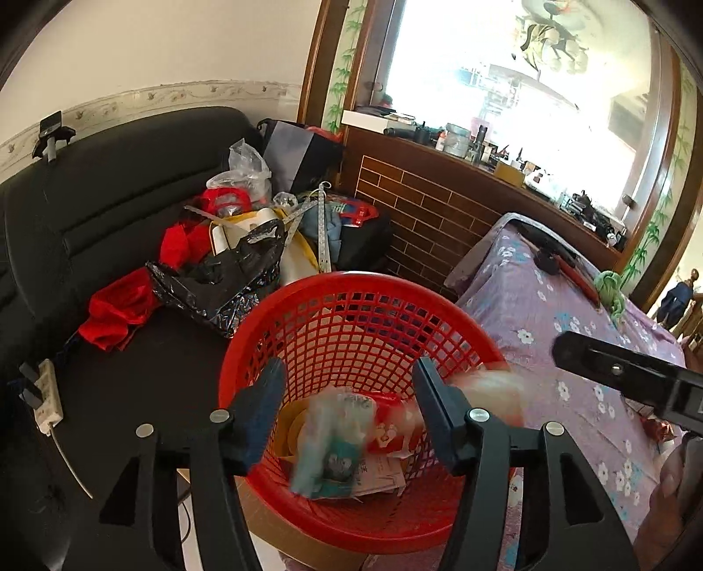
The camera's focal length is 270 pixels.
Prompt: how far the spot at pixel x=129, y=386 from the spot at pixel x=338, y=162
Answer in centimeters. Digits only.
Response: 107.0

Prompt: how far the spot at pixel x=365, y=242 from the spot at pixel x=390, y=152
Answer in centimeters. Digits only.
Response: 37.6

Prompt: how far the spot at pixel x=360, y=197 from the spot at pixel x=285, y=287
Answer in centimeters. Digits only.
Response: 98.6

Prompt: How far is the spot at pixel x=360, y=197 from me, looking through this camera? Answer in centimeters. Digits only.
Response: 109.2

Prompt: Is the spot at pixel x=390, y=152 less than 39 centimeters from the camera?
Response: no

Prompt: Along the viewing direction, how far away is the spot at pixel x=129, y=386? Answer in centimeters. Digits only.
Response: 41.5

